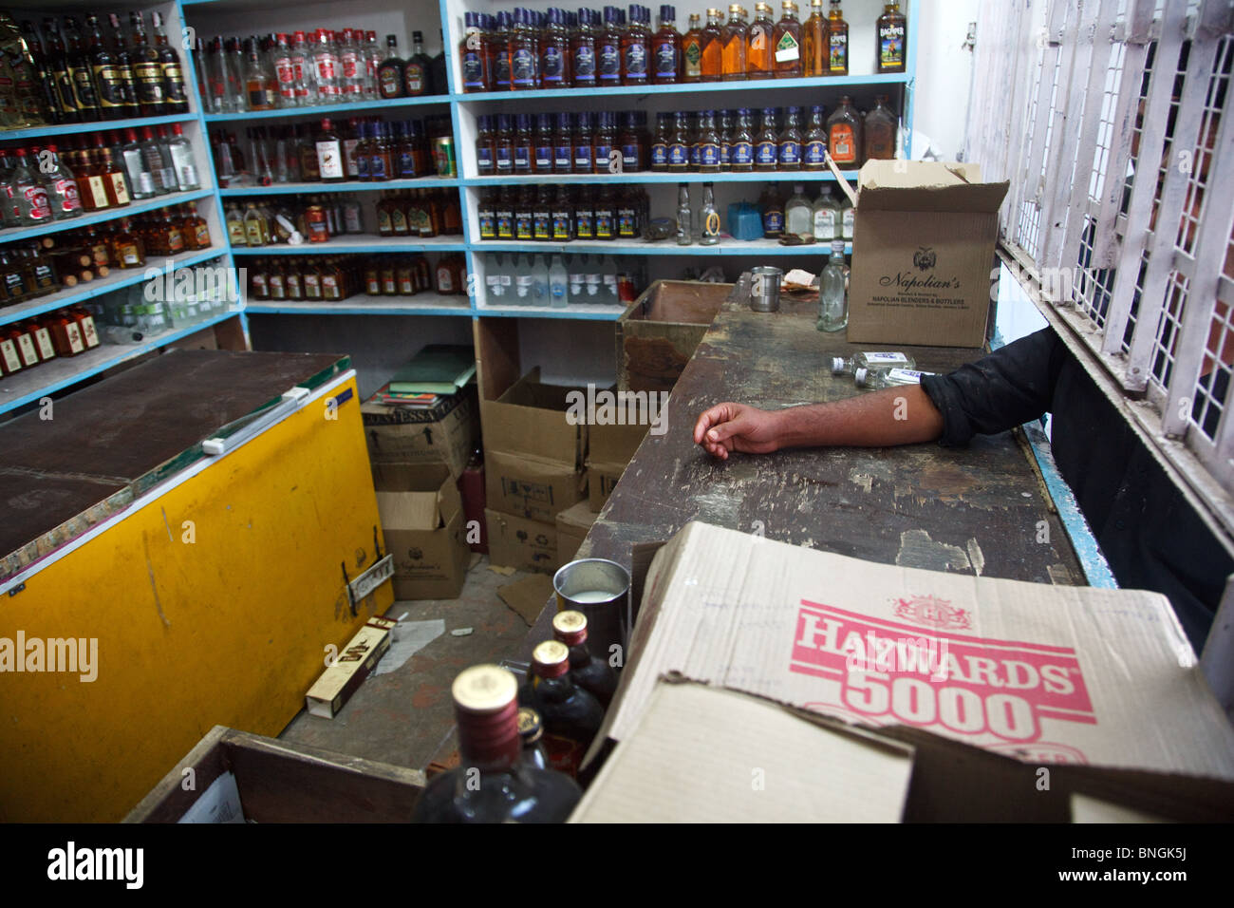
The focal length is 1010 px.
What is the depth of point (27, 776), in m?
1.672
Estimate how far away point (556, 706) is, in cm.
92.5
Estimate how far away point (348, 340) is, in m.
3.850
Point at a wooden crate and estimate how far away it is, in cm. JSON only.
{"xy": [284, 782], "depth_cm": 117.2}
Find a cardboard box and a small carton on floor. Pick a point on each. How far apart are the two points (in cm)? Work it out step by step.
Cardboard box: pixel (924, 252), depth ~ 188.2 cm
Small carton on floor: pixel (422, 529), depth ~ 289.0 cm
Gap across the image ~ 127.7 cm
Depth gap = 289.0 - 188.2 = 100.8 cm
Total distance = sqrt(gap across the image**2 + depth gap**2) = sqrt(127.7**2 + 100.8**2) = 162.7 cm
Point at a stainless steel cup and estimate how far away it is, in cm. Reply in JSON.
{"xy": [597, 602], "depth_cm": 102.4}
